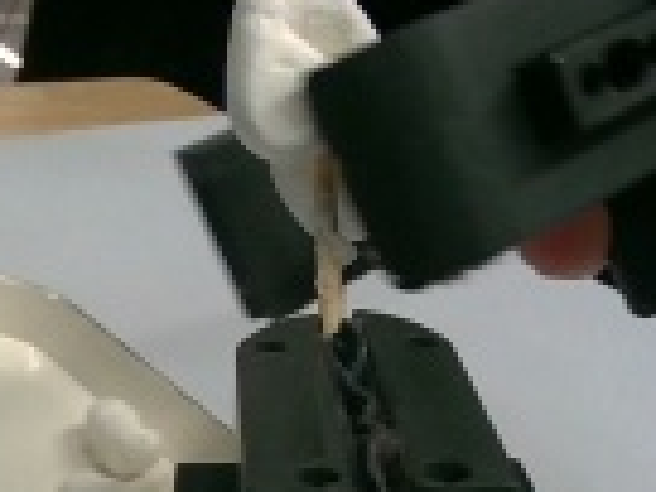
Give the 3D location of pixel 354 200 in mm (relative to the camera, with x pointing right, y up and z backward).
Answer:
(2, 4, -103)

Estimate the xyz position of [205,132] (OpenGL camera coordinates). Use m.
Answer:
(-0.068, 0.061, -0.578)

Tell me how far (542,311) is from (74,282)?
0.240 meters

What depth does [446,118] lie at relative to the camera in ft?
0.354

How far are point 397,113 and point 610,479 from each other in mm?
319

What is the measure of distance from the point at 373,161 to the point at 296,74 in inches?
0.60

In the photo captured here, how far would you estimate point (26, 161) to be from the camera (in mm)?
467

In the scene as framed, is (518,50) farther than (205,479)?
Yes

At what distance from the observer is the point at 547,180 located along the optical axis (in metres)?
0.113

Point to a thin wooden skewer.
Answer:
(320, 267)

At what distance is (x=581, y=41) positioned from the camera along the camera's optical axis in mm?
114

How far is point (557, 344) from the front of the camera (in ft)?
1.608

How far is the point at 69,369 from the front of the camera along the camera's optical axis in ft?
1.068

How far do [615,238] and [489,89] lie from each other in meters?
0.065

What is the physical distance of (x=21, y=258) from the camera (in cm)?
39.0

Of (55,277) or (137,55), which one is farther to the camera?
(137,55)

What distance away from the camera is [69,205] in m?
0.442

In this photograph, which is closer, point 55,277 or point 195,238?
point 55,277
